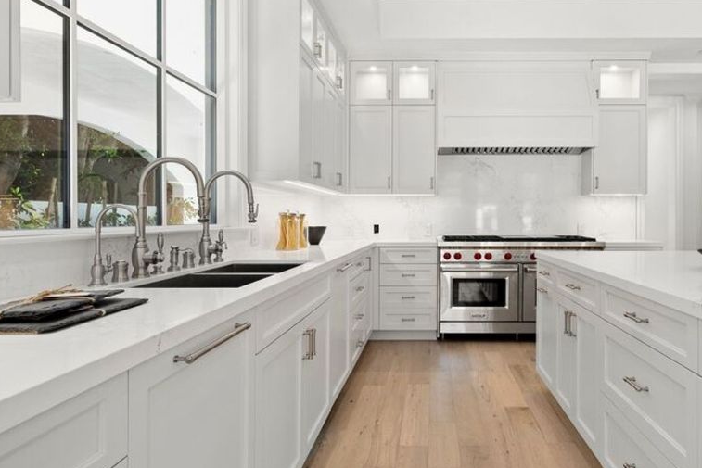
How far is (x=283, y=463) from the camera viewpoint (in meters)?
1.64

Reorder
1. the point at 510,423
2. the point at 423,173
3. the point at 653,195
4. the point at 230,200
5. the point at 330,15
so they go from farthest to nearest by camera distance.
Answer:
the point at 653,195 → the point at 423,173 → the point at 330,15 → the point at 230,200 → the point at 510,423

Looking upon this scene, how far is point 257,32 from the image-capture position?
286cm

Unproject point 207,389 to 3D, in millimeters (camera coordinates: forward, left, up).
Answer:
(1109, 310, -351)

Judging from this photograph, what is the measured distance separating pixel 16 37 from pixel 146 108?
114 cm

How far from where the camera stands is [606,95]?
13.0 ft

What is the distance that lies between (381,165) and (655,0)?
2755mm

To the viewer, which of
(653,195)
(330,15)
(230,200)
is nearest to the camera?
(230,200)

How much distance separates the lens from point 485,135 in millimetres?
4093

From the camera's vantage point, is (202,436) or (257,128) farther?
(257,128)

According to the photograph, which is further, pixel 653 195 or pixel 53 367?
pixel 653 195

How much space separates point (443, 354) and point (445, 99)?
2317 mm

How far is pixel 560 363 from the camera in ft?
7.27

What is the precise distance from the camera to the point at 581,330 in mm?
1868

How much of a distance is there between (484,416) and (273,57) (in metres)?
2.40

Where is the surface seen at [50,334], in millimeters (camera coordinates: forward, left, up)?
(900, 507, -173)

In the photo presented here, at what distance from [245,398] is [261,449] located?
225mm

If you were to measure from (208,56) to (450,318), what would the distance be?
8.88ft

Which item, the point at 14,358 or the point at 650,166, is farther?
the point at 650,166

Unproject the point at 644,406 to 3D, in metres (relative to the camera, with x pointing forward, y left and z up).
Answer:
(1.30, -0.93, -0.55)

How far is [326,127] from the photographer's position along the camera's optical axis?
3.60m

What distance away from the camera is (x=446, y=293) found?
13.0ft

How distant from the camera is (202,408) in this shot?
109cm
